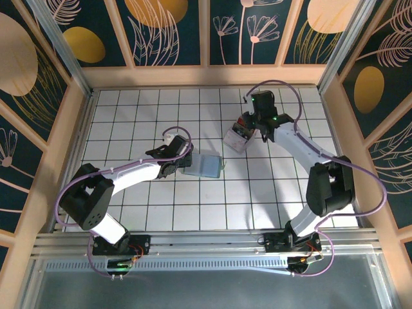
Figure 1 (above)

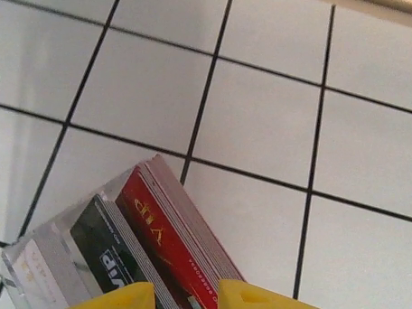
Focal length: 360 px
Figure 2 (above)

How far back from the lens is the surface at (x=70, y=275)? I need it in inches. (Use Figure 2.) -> 7 in.
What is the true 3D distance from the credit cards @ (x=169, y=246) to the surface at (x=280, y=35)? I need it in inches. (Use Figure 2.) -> 9 in.
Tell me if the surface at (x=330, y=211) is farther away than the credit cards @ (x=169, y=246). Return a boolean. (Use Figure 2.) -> True
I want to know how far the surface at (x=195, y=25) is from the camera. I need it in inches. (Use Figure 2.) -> 13 in.
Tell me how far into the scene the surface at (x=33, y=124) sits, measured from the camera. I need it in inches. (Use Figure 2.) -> 11 in.
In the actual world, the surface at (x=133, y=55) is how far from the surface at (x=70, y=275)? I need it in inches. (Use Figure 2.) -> 8 in.
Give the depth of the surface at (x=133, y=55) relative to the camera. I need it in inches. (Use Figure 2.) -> 12 in.
